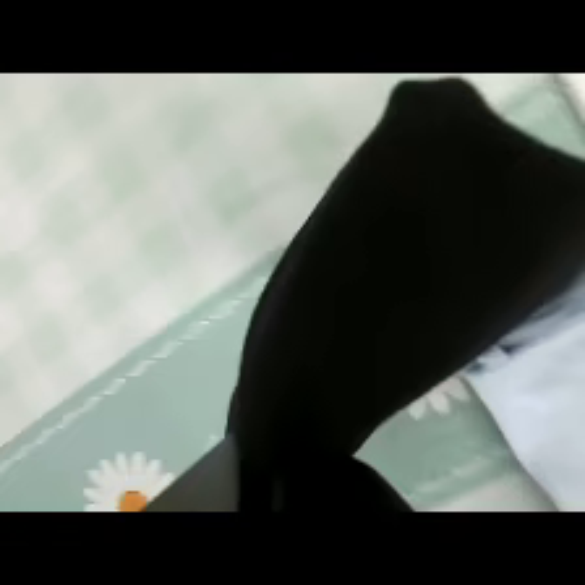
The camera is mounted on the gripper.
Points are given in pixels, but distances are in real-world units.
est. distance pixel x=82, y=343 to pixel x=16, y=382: 0.10m
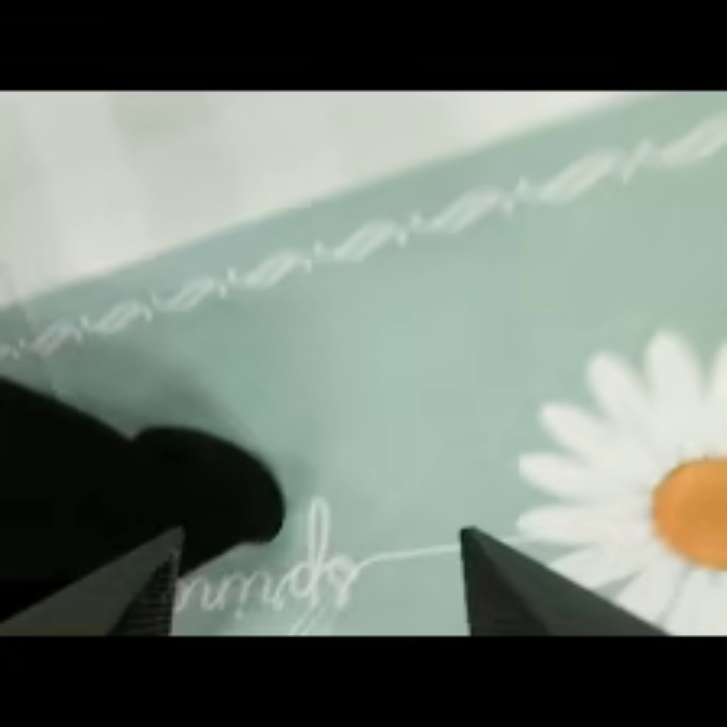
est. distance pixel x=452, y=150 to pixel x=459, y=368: 0.07m
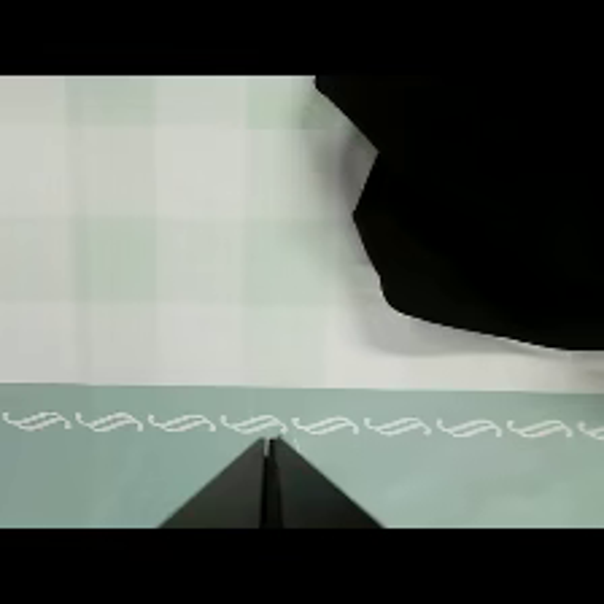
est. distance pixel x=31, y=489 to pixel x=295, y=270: 0.17m
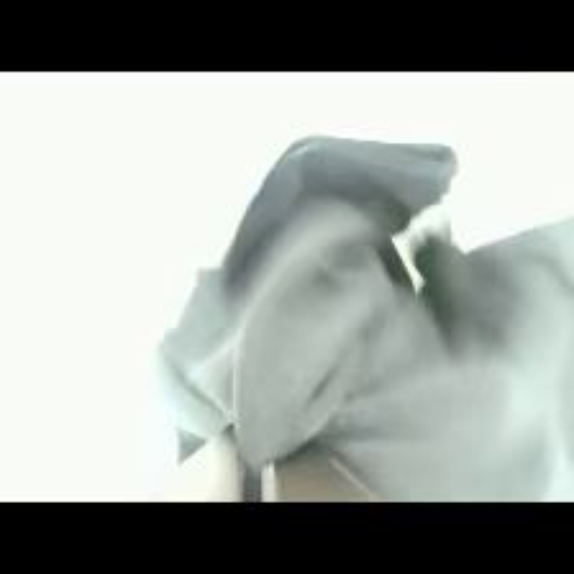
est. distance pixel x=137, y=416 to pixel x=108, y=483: 0.05m
